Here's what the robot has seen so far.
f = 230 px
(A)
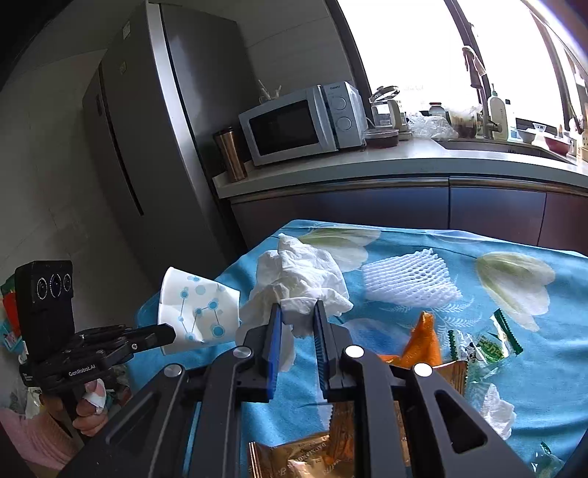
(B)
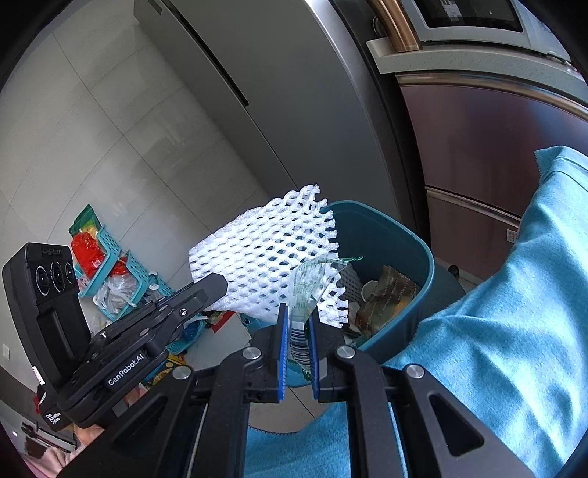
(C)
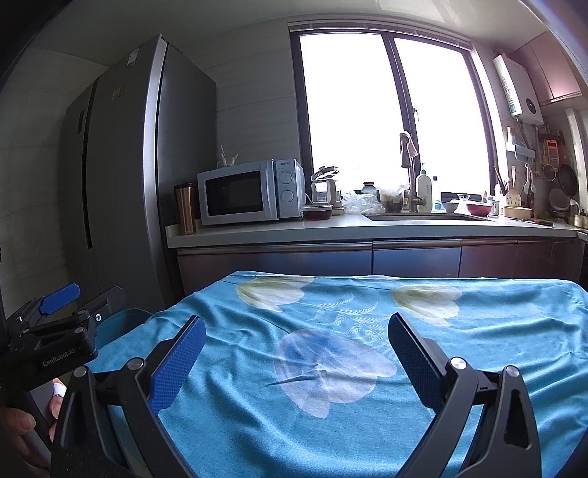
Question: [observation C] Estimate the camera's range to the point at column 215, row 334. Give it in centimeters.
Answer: 29.9 centimeters

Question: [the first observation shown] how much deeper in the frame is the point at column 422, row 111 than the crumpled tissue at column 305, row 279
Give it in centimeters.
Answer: 62.1 centimeters

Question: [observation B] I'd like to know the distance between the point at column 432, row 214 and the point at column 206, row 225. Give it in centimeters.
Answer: 113.5 centimeters

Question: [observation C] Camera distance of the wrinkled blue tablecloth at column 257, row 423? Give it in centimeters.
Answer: 15.1 centimeters

